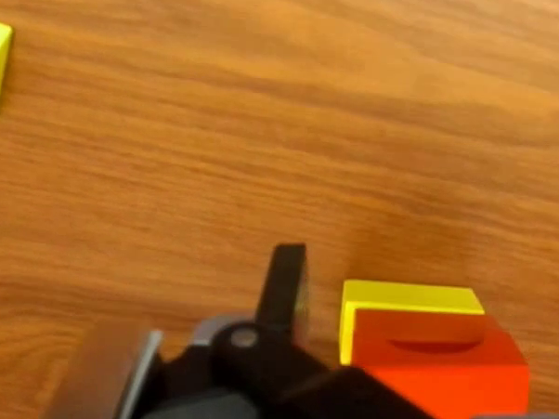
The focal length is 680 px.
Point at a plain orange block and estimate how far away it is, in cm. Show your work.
Position in the image: (448, 360)
Edge pixels: (353, 364), (528, 373)
Size in the image = √((528 − 353)² + (373 − 364)²) = 175 px
True size ≈ 6.5 cm
Distance = focal length × true size / size in the image = 680 × 6.5 / 175 = 25.3 cm
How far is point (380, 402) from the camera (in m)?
0.091
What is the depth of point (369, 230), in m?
0.320
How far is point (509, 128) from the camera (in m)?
0.314
